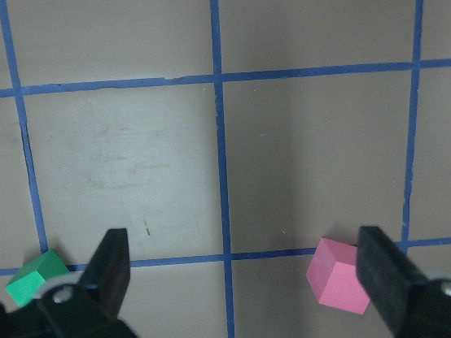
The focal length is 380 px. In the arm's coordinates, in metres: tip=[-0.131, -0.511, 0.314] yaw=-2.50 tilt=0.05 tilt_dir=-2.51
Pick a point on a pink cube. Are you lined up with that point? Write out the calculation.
Pink cube: at (339, 274)
Going straight down, the gripper lands at: (217, 120)
Gap right in the picture ≈ 0.140 m
Gap up in the picture ≈ -0.180 m
Picture right, in the arm's axes = (cos(yaw), sin(yaw)) = (cos(-2.50), sin(-2.50)) = (-0.801, -0.598)
Picture up, in the arm's axes = (-sin(yaw), cos(yaw)) = (0.598, -0.801)
Move = gap right * picture right + gap up * picture up = 0.140 * (-0.801, -0.598) + (-0.180) * (0.598, -0.801) = (-0.220, 0.060) m
New position = tip + move = (-0.131, -0.511) + (-0.220, 0.060) = (-0.351, -0.451) m
Length of the move = sqrt((-0.220)^2 + 0.060^2) = 0.228 m
Lined up (within 0.02 m)? 0.228 >= 0.02, so no
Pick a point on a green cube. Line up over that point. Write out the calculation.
Green cube: at (36, 277)
Going straight down, the gripper lands at: (217, 120)
Gap right in the picture ≈ -0.222 m
Gap up in the picture ≈ -0.179 m
Picture right, in the arm's axes = (cos(yaw), sin(yaw)) = (cos(-2.50), sin(-2.50)) = (-0.801, -0.598)
Picture up, in the arm's axes = (-sin(yaw), cos(yaw)) = (0.598, -0.801)
Move = gap right * picture right + gap up * picture up = -0.222 * (-0.801, -0.598) + (-0.179) * (0.598, -0.801) = (0.071, 0.276) m
New position = tip + move = (-0.131, -0.511) + (0.071, 0.276) = (-0.060, -0.235) m
Length of the move = sqrt(0.071^2 + 0.276^2) = 0.285 m
Lined up to begin with (within 0.02 m)? 0.285 >= 0.02, so no
